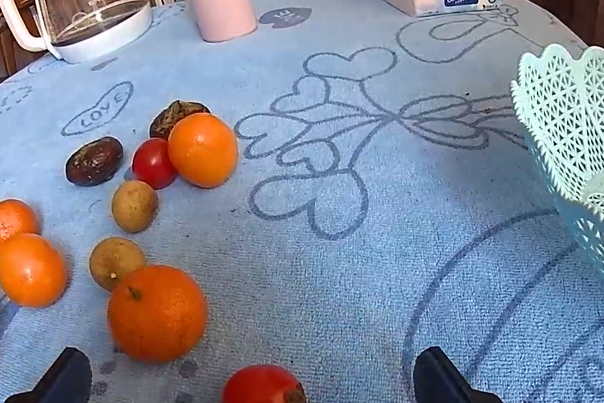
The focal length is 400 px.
In normalised coordinates running from -1 at the right edge to +1 at the left edge, is the orange near (156,311)'s horizontal coordinate negative or positive?
Answer: positive
If the red cherry tomato near (152,166) swapped spots with whatever lies at the centre of the frame, would the red cherry tomato near (152,166) head left or right?
Answer: right
Which way should the wrist camera pan, left or right, to bring the red cherry tomato near (152,166) to the middle of the image?
Answer: left
If a cord tied at the lens exactly reached the orange near (156,311), would it be too short for the red cherry tomato near (152,166)?
Answer: yes
